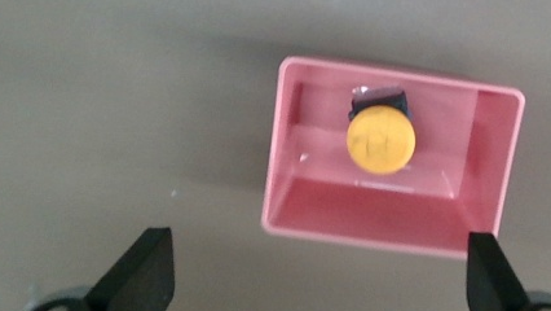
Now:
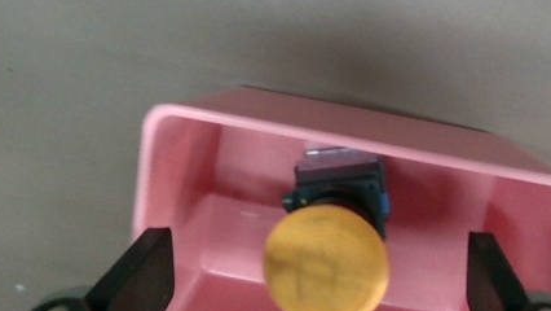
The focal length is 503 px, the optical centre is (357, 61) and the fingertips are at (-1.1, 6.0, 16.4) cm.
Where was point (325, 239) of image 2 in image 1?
[380, 122]
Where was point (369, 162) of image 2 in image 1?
[397, 94]
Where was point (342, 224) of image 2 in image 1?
[389, 114]
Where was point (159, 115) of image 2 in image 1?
[288, 63]
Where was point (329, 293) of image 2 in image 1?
[384, 152]
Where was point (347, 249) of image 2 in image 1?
[392, 126]
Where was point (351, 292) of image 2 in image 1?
[395, 150]
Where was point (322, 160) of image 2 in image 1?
[369, 94]
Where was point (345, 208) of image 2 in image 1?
[389, 108]
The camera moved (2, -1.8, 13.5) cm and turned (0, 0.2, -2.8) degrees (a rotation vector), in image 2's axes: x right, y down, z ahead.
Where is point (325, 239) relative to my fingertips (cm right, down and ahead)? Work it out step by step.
Match in image 1: (380, 122)
Lens distortion: small
With the camera's turn undone = (380, 122) rotated by (0, -0.2, 2.8) degrees = (375, 123)
Shift in y = 123 - 239 = -116 px
Pixels from centre = 123 - 61 = 62 px
Depth = (focal length * move down - pixels from centre * move ahead) / shift = (503 * (-1.8) - 62 * 13.5) / (-116) = (-905.4 - 837) / (-116) = -1742.4 / (-116) = 15.0 cm
Right of the camera = (x - centre x) * depth / focal length = (325 - 357) * 15.0 / 503 = -1.0 cm
Down from the camera = (y - centre y) * depth / focal length = (239 - 61) * 15.0 / 503 = 5.3 cm
Offset = (right, down, depth) - fingertips = (-1.0, 5.3, 15.0) - (-1.1, 6.0, 16.4) = (0.1, -0.7, -1.4) cm
Would closing now pinch that exact spot? yes
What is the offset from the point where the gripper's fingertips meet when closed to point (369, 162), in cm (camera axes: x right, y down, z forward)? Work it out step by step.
Match in image 1: (397, 94)
Lens distortion: small
With the camera's turn undone = (397, 94) rotated by (0, -0.2, 2.8) degrees = (394, 96)
Shift in y = 96 - 162 = -66 px
Pixels from centre = 96 - 61 = 35 px
Depth = (focal length * move down - pixels from centre * move ahead) / shift = (503 * (-1.8) - 35 * 13.5) / (-66) = (-905.4 - 472.5) / (-66) = -1377.9 / (-66) = 20.9 cm
Right of the camera = (x - centre x) * depth / focal length = (369 - 357) * 20.9 / 503 = 0.5 cm
Down from the camera = (y - centre y) * depth / focal length = (162 - 61) * 20.9 / 503 = 4.2 cm
Offset = (right, down, depth) - fingertips = (0.5, 4.2, 20.9) - (-1.1, 6.0, 16.4) = (1.6, -1.8, 4.5) cm
Would closing now pinch that exact spot? no
